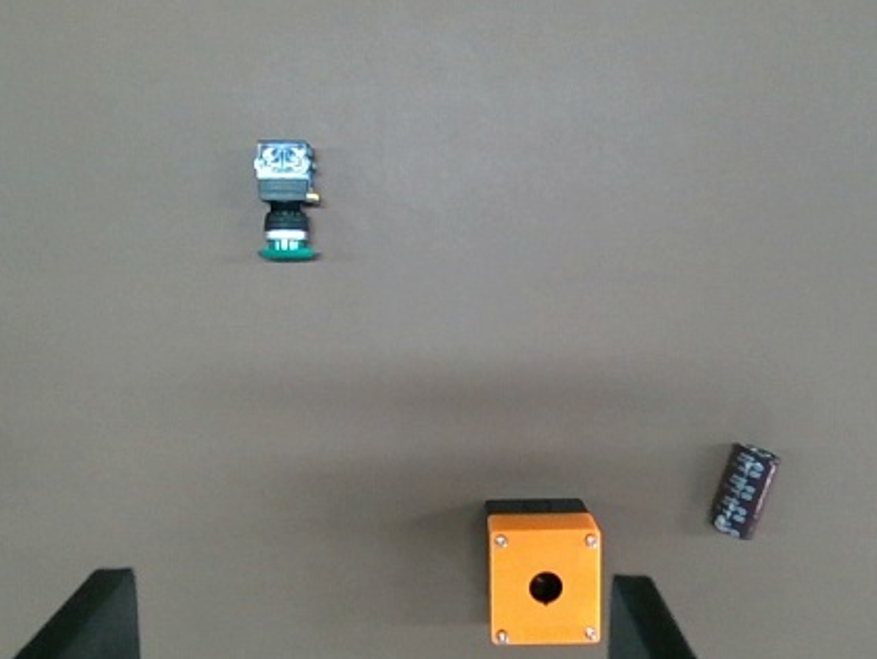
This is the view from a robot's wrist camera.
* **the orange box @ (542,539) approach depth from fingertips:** 348 millimeters
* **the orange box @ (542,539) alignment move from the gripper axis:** right: 85 millimeters, down: 137 millimeters
